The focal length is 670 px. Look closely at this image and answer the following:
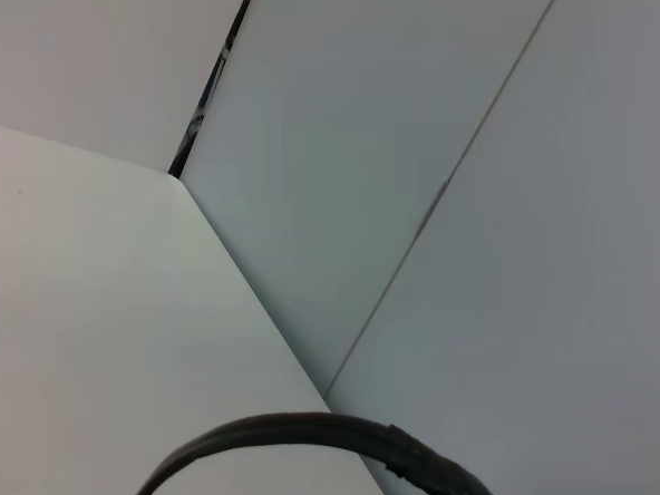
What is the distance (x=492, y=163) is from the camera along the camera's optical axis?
469 mm

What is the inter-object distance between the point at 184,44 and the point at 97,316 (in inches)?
15.04

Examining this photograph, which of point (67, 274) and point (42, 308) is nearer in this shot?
point (42, 308)

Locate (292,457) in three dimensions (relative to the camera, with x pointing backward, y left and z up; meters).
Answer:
(-0.470, 0.026, -0.146)

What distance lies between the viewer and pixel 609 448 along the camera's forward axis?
0.378 meters

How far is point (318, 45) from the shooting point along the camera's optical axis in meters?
0.656

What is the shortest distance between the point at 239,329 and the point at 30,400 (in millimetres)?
214

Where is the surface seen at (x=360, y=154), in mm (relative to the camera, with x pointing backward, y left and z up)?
(-582, -26, 80)

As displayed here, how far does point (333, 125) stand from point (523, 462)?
1.103 feet

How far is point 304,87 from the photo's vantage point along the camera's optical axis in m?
0.665

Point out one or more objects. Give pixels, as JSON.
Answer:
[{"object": "handle", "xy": [323, 436]}]

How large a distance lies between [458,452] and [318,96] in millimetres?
352

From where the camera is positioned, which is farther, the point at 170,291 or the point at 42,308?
the point at 170,291

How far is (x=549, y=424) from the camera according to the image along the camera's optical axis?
0.408 metres

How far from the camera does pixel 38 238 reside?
0.563 meters

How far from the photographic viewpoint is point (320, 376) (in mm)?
584

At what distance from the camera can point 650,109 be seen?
15.20 inches

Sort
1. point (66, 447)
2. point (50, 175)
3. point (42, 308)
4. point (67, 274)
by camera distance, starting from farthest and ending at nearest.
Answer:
point (50, 175) > point (67, 274) > point (42, 308) > point (66, 447)
